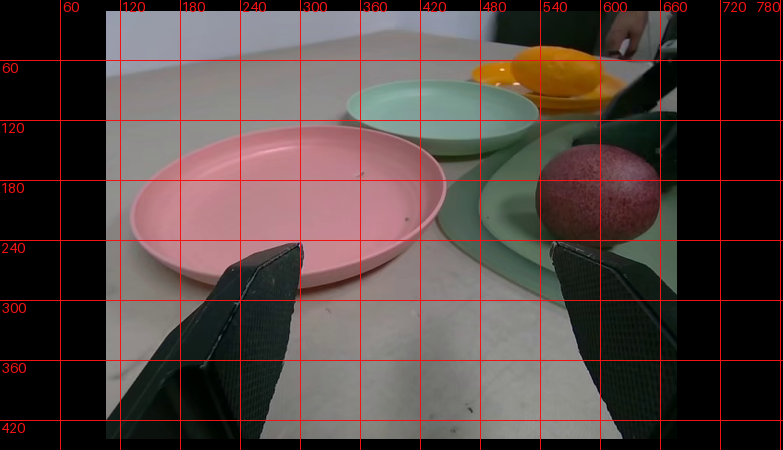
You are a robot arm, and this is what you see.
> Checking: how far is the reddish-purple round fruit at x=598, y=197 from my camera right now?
7.2 inches
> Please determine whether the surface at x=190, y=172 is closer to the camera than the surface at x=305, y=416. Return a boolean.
false
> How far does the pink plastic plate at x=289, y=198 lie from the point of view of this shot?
10.1 inches
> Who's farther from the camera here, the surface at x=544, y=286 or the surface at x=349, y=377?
the surface at x=544, y=286
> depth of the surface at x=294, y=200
10.0 inches
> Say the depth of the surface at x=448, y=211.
9.6 inches
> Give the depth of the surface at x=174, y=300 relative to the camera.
7.1 inches
